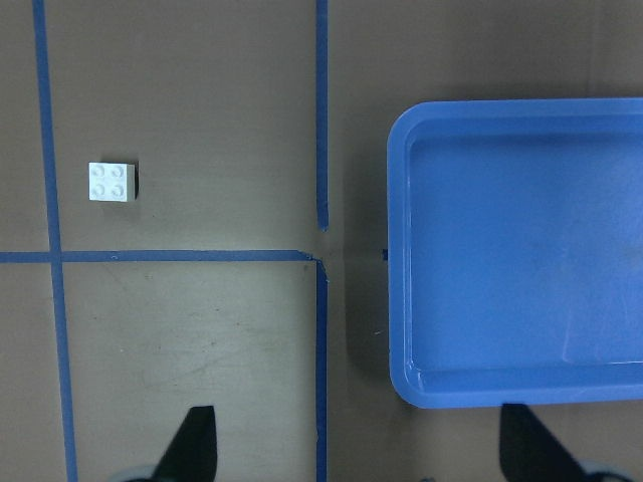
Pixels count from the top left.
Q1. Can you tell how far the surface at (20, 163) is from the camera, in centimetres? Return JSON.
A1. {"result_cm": 41.3}

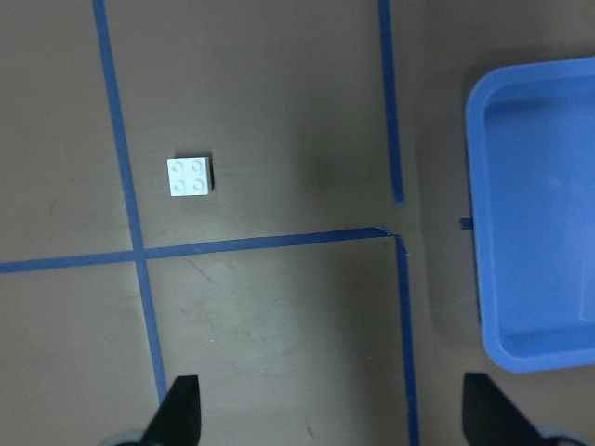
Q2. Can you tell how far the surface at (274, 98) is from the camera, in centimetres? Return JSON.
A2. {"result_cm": 35.8}

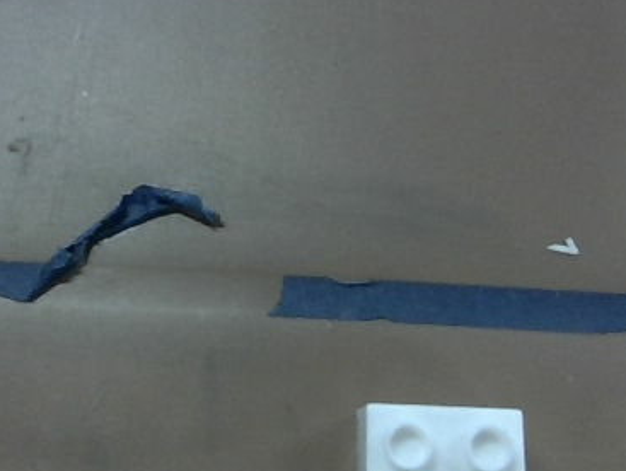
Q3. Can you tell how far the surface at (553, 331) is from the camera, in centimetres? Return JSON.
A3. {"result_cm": 18.8}

